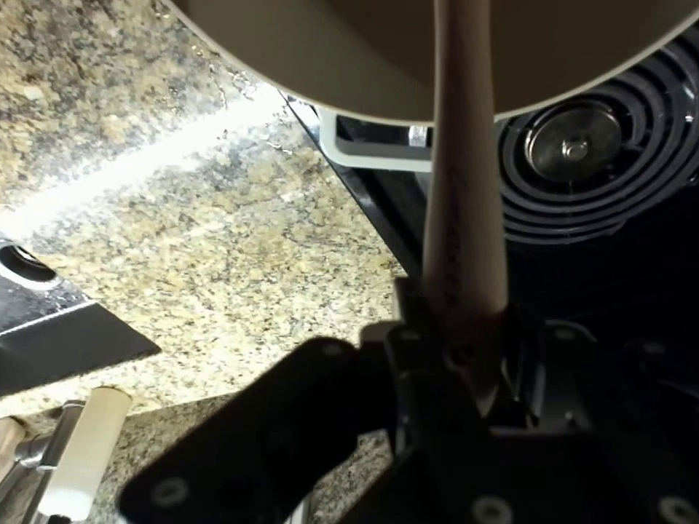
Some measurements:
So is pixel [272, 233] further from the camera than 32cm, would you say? yes
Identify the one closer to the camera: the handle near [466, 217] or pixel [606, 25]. the handle near [466, 217]
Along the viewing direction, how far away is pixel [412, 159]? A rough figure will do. about 26cm
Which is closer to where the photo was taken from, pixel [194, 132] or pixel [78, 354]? pixel [194, 132]
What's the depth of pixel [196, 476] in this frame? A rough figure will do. about 8cm
